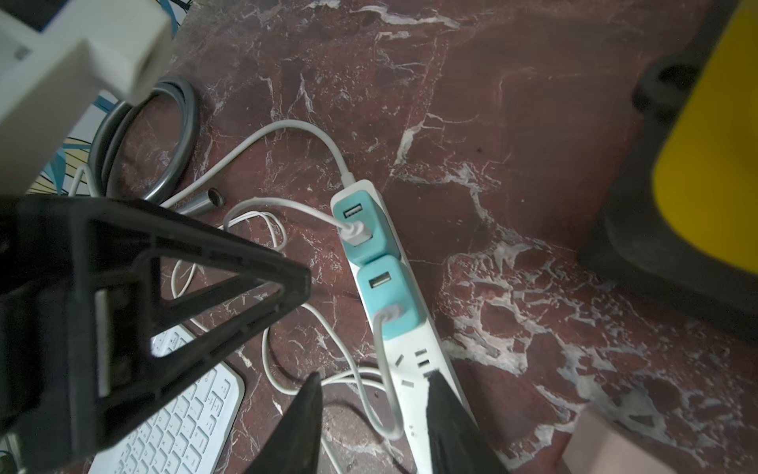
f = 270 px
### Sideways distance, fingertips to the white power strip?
2.9 centimetres to the right.

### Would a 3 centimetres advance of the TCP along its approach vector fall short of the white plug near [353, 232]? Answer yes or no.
Yes.

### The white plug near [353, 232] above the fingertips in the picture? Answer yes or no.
Yes.

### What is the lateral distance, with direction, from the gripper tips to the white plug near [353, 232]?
1.1 centimetres to the left.

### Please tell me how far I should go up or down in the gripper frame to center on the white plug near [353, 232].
2.1 centimetres up.

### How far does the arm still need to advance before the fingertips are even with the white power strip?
6.1 centimetres.

